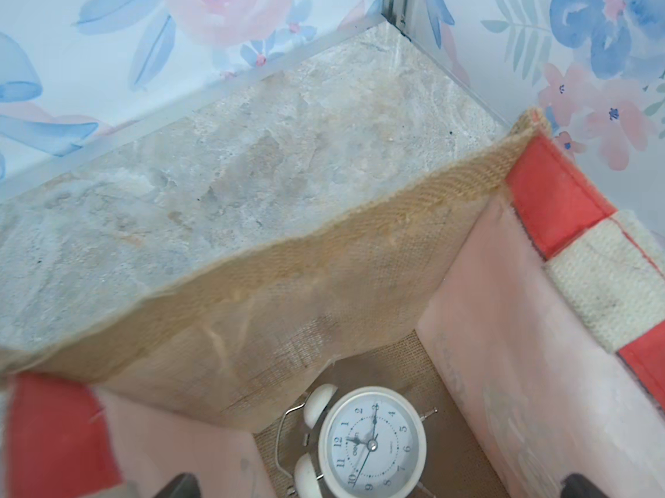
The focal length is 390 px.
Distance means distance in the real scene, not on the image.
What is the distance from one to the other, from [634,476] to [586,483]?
0.10m

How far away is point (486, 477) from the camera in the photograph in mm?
288

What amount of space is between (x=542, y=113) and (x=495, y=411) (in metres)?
0.40

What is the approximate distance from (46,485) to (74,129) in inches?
17.32

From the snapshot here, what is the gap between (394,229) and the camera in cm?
15.6

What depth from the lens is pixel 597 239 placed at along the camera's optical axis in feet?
0.44

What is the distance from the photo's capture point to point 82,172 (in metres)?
0.43

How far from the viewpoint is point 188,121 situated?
0.47 metres

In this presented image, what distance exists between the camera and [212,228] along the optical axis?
0.40 m

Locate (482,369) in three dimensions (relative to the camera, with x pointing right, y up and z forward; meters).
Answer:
(0.098, -0.074, 0.240)

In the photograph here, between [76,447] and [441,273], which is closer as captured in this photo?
[76,447]

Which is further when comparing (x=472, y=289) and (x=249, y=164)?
(x=249, y=164)

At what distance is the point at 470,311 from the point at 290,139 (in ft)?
0.98

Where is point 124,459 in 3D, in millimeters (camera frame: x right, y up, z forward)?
(-62, -61, 128)

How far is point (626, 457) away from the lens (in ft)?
0.46

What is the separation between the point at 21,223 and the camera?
0.41 meters

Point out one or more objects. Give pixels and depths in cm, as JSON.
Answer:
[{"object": "alarm clock", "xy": [373, 447], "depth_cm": 26.7}]

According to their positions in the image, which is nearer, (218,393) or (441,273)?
(218,393)
